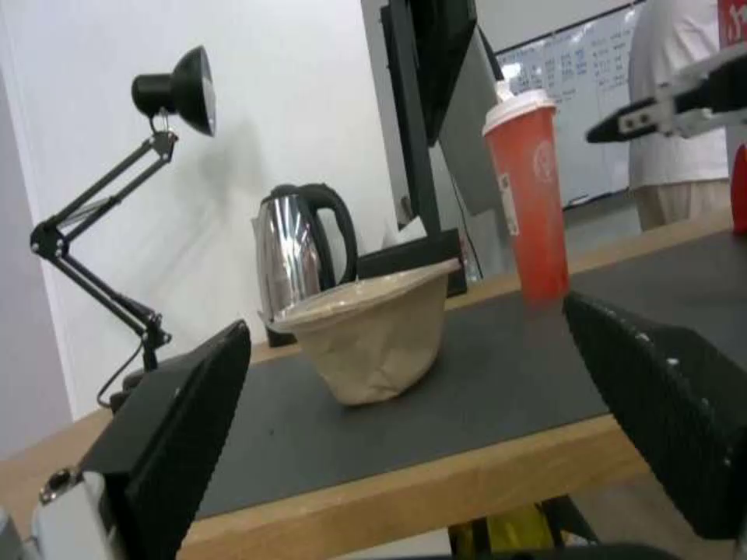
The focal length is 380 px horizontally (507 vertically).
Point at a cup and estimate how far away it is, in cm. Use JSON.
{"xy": [520, 133], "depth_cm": 44.3}
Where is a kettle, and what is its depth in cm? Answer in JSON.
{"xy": [294, 257], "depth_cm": 73.3}
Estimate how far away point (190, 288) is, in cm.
89.8
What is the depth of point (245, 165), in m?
0.871
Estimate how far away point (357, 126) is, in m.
0.849
